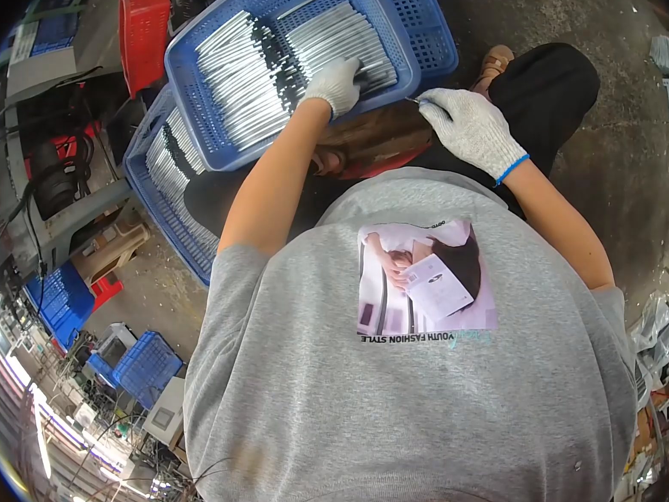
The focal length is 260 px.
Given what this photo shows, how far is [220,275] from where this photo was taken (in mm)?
246

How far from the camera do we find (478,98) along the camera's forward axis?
207mm

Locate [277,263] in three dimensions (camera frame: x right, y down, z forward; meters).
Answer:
(-0.046, 0.010, 0.213)

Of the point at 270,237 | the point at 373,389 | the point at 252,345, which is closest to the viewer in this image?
the point at 373,389

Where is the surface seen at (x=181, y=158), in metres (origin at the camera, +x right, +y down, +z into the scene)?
(-0.512, -0.304, 0.727)

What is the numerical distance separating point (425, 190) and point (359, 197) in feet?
0.275

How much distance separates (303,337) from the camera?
172 millimetres

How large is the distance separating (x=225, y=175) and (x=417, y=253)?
16.98 inches

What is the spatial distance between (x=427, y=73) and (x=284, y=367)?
21.16 inches

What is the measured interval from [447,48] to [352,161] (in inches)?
16.94

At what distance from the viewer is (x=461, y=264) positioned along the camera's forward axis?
158 millimetres

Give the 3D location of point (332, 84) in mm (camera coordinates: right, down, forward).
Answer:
(-6, -227, 308)

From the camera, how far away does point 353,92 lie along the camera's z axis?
336mm

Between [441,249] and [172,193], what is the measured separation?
95.2 centimetres

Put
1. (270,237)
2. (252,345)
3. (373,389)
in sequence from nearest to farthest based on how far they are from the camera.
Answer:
(373,389)
(252,345)
(270,237)

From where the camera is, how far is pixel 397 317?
0.169 m

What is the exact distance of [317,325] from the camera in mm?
171

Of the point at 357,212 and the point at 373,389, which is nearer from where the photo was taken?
the point at 373,389

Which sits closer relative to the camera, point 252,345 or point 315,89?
point 252,345

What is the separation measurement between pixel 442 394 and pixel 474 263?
0.284ft

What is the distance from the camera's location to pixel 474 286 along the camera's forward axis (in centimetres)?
14.6

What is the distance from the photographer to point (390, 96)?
0.331 metres
